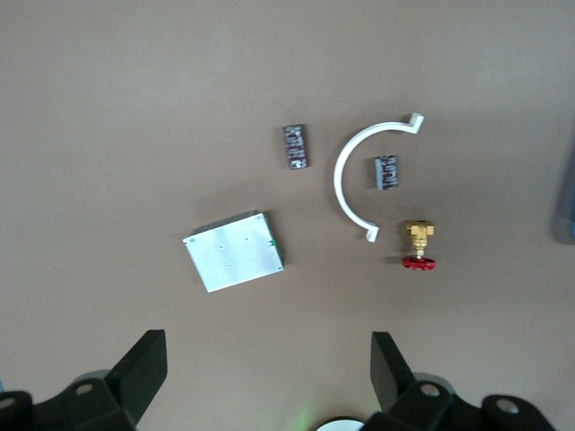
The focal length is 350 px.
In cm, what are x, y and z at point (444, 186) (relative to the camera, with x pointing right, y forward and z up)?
(23.8, 53.7, 5.1)

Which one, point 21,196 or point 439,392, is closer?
point 439,392

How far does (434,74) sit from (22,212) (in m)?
0.67

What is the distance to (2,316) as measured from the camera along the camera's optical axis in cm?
62.5

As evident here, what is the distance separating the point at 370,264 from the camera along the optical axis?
1.905 feet

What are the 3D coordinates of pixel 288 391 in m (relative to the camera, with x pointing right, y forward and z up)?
(-0.003, 0.668, -0.333)

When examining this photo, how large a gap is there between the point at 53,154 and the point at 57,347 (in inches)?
14.37

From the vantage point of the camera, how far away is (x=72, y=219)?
0.56 metres

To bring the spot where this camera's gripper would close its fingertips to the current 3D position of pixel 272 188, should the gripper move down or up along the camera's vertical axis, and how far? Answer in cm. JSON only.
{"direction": "up", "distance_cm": 11.1}

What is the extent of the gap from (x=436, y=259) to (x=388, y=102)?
0.27 meters

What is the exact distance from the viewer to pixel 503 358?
63.5cm

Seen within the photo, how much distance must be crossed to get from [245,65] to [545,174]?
0.48m

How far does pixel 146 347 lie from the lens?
0.13 m

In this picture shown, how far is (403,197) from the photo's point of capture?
544 mm

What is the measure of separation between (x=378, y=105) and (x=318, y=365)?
46.6cm

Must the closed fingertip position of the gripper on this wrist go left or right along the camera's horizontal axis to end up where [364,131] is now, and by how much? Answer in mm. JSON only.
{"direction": "right", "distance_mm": 117}

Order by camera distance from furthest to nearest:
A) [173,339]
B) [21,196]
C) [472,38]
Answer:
1. [173,339]
2. [21,196]
3. [472,38]

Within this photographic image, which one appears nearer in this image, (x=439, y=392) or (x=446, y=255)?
(x=439, y=392)

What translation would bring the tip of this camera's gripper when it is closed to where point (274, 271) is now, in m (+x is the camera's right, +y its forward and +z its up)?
(-0.015, 0.382, -0.020)

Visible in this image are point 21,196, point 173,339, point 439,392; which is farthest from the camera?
point 173,339

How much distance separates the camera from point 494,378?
0.65 meters

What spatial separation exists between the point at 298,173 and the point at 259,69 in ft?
0.52

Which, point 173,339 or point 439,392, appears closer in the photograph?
point 439,392

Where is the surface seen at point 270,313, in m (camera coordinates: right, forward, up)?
(-0.034, 0.614, -0.167)

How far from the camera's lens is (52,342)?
2.104 ft

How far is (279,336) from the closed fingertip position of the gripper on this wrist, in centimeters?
48.8

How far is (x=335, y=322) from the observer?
617 mm
